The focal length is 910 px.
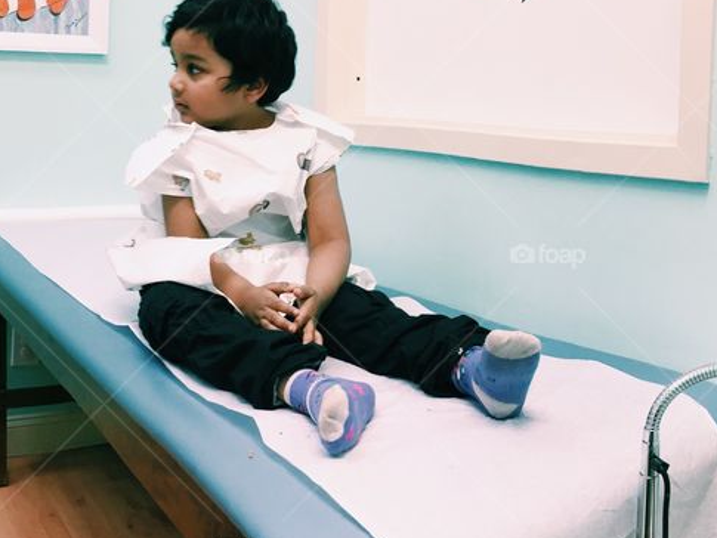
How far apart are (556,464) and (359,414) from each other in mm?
204

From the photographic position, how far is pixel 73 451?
2576 millimetres

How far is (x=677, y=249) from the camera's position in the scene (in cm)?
136

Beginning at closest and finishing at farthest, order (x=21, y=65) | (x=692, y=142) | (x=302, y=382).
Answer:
(x=302, y=382), (x=692, y=142), (x=21, y=65)

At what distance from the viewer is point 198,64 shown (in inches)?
58.3

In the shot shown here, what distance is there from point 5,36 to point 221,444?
1.73 metres

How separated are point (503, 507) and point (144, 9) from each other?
80.6 inches

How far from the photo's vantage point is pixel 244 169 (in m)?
1.48

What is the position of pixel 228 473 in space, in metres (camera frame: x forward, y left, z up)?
(0.94, 0.13, -0.21)

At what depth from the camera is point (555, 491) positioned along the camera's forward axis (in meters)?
0.92

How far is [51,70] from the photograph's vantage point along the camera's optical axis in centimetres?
240

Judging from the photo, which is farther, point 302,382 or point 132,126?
point 132,126

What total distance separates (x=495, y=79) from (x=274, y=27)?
41cm

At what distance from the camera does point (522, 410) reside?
3.73 feet

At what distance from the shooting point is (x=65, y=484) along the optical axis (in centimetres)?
236

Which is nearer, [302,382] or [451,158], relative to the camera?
[302,382]

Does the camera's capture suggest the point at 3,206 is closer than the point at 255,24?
No

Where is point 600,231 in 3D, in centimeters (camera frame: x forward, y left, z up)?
(146, -36, 6)

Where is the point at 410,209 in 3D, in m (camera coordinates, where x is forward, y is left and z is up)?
(1.83, -0.10, 0.12)

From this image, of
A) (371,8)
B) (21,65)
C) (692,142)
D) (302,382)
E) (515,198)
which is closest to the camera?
(302,382)

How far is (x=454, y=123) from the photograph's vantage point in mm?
1727

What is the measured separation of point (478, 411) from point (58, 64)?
1751mm

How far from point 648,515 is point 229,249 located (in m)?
0.76
